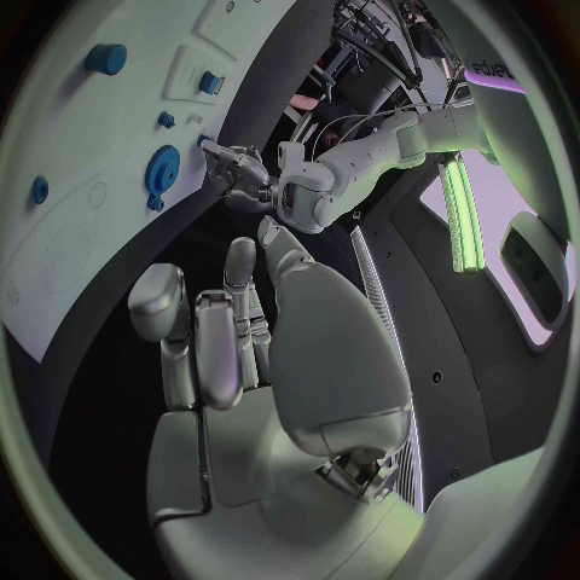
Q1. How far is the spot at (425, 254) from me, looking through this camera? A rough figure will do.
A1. 139cm

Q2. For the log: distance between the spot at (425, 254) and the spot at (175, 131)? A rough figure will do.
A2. 211cm

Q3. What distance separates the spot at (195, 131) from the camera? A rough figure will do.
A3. 19cm

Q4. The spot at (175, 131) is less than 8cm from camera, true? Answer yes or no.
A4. no

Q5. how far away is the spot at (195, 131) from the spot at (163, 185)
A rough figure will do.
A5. 9cm

